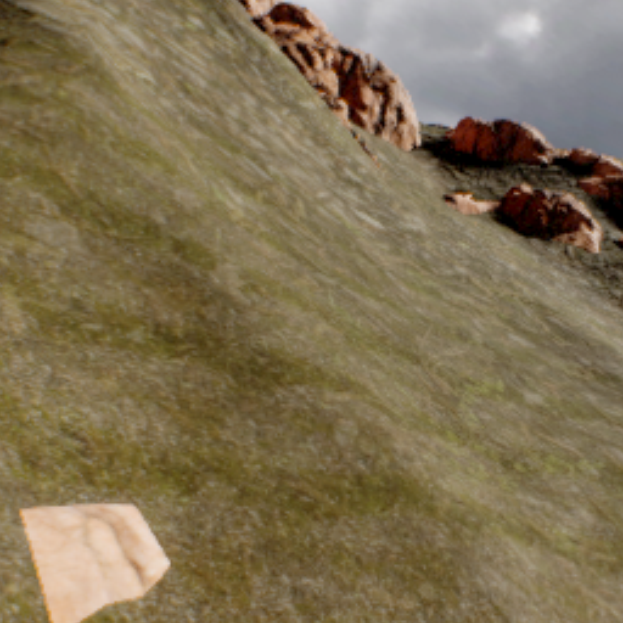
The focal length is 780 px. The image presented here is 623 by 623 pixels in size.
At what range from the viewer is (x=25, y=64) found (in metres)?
19.6

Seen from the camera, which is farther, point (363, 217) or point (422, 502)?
point (363, 217)

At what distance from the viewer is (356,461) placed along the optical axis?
42.0 feet

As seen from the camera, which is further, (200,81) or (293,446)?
(200,81)

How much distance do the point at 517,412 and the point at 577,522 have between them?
4.59m

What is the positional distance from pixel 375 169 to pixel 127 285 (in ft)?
85.5

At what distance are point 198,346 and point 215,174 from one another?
8.98 m

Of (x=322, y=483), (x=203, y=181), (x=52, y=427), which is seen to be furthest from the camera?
(x=203, y=181)

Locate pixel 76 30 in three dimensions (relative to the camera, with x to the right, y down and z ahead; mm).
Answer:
(-5976, -7487, 23297)

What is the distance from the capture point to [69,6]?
26.4 meters

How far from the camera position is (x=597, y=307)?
35.3 metres

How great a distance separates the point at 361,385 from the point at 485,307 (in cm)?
1272

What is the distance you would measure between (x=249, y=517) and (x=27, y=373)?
137 inches

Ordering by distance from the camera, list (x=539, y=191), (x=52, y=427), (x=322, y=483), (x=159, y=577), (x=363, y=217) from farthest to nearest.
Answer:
(x=539, y=191) > (x=363, y=217) > (x=322, y=483) > (x=52, y=427) > (x=159, y=577)

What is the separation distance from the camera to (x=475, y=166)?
5490 centimetres

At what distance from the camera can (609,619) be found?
11820mm

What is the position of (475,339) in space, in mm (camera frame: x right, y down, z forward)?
(5022, 864, 22868)

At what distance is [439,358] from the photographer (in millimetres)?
19770

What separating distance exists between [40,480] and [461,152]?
2078 inches

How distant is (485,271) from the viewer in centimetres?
3203

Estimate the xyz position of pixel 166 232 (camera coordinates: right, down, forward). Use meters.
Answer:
(-2.72, -1.54, 16.79)

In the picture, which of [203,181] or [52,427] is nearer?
[52,427]

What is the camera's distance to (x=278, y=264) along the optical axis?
19.1 m
